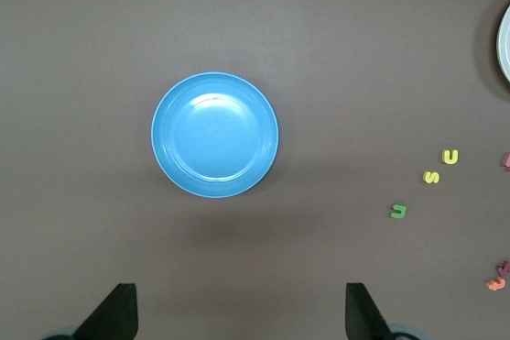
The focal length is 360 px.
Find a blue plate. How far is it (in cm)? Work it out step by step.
Position in the image: (213, 124)
Endpoints: (152, 135), (277, 135)
Apparent size = 277 - 152 = 125 px
True size ~ 19.7 cm
Distance from the camera = focal length * true size / apparent size = 360 * 19.7 / 125 = 56.7 cm
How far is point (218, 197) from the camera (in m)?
0.574
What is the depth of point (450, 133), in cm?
59.8
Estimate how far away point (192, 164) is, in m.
0.579
